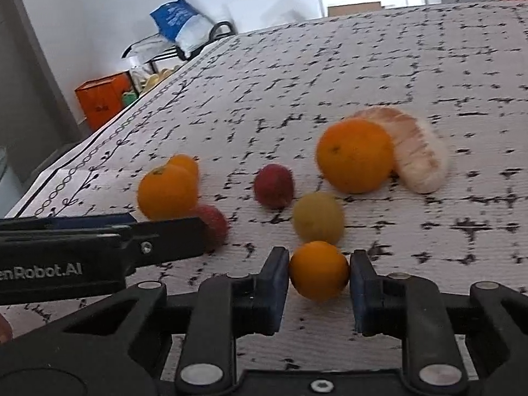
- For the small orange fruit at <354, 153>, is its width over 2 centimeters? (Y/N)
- Y
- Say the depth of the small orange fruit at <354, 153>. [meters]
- 0.209 meters from the camera.
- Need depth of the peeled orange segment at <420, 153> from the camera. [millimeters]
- I'd say 219 millimeters.
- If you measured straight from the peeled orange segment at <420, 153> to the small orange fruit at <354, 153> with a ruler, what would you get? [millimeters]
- Roughly 39 millimeters in a straight line.
